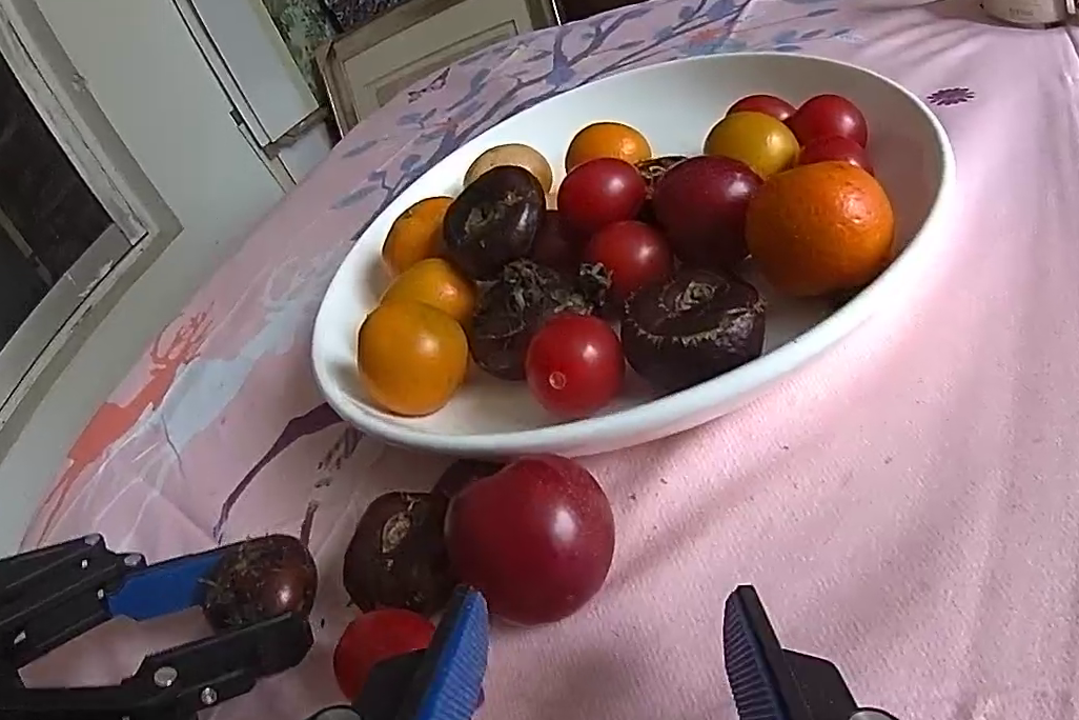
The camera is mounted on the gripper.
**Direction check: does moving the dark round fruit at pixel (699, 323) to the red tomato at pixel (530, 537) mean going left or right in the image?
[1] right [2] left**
2

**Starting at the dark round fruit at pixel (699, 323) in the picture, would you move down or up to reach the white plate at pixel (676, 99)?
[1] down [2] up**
2

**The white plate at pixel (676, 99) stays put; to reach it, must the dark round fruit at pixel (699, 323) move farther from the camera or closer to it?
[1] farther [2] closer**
1

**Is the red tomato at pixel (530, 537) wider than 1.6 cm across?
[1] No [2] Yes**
2

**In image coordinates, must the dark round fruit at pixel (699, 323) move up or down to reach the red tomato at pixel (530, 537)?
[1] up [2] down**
2

